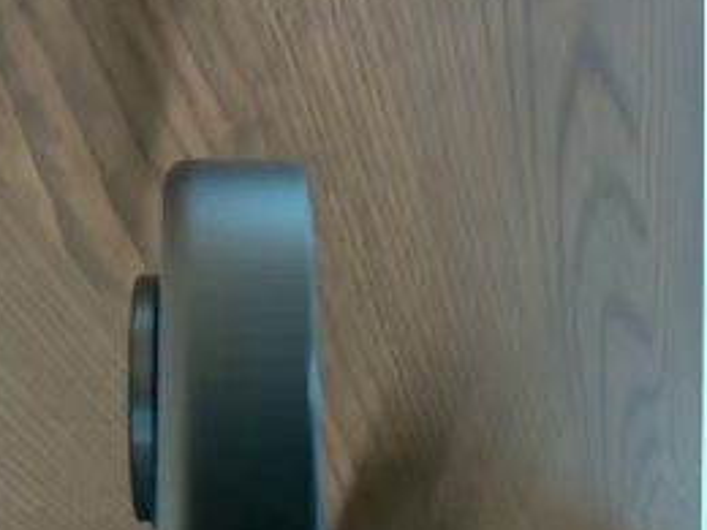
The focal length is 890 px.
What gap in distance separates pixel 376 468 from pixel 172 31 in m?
0.268

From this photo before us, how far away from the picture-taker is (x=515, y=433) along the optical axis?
0.566 metres

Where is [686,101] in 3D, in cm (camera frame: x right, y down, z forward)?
(18.9, -9.2, 55.2)

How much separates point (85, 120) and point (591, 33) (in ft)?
0.901

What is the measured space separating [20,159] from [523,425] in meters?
0.401

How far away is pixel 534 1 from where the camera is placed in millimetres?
401

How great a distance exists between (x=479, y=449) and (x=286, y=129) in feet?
0.949

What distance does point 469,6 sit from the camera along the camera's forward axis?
370 mm

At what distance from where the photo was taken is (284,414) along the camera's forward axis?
6.2cm

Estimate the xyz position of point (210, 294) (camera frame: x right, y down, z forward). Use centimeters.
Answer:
(-1.1, 0.2, 6.5)

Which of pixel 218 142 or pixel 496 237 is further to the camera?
pixel 496 237

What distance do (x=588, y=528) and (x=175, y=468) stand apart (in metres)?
0.742

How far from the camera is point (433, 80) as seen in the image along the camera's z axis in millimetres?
371

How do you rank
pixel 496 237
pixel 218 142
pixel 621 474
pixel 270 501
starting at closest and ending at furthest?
pixel 270 501 < pixel 218 142 < pixel 496 237 < pixel 621 474

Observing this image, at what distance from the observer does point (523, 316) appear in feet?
1.670

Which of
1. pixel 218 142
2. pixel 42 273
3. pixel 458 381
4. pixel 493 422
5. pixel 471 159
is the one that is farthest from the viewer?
pixel 493 422

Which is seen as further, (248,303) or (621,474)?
(621,474)

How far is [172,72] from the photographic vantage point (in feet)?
0.897

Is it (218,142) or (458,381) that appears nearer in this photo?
(218,142)

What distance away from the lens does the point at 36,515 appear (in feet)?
0.976

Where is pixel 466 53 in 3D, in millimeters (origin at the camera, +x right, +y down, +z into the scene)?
(44, -86, 380)

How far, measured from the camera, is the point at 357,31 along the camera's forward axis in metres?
0.328

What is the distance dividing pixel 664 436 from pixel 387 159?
1.736ft
